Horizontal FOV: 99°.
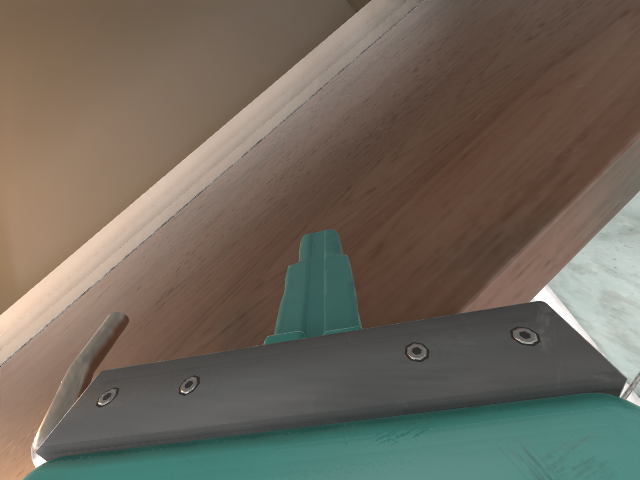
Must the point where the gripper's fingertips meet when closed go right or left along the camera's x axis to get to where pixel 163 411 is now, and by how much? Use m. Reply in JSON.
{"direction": "left", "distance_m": 0.034}

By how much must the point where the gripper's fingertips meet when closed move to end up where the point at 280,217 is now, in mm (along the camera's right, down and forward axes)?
(-48, -30, 171)

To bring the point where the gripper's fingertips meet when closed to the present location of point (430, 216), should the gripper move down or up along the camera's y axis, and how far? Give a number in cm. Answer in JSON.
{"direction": "up", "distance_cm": 1.9}

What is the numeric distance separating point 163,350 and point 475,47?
1.610 ft

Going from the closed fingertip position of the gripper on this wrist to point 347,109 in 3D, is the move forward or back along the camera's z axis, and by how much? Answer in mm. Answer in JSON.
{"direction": "forward", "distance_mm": 331}

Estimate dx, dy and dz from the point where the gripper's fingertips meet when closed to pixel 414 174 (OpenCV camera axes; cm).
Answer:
(7.6, -5.7, 7.1)

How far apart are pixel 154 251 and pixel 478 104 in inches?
25.21

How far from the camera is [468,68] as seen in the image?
12.01 inches

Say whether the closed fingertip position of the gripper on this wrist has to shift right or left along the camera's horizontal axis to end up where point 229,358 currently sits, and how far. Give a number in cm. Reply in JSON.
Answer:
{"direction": "left", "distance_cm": 2.3}

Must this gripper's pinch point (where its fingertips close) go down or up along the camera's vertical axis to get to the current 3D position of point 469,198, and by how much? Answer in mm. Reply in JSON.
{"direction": "up", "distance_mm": 30}

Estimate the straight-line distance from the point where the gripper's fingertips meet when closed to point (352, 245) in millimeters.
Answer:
58

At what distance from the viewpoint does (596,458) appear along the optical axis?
0.116ft

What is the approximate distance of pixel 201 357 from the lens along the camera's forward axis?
6.8 centimetres

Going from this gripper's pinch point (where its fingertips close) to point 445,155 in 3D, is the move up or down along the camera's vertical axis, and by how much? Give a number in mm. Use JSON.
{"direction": "up", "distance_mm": 71}

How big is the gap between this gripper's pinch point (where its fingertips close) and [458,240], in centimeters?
7.6

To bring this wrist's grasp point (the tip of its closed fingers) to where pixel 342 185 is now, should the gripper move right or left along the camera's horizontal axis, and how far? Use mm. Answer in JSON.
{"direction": "right", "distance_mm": 22}

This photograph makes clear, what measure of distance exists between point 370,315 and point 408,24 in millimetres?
850

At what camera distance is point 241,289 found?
0.850 ft

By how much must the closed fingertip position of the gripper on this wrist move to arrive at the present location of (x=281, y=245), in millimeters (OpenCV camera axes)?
(-40, 2, 121)

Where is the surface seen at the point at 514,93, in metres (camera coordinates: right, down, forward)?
(0.157, -0.118, 0.220)
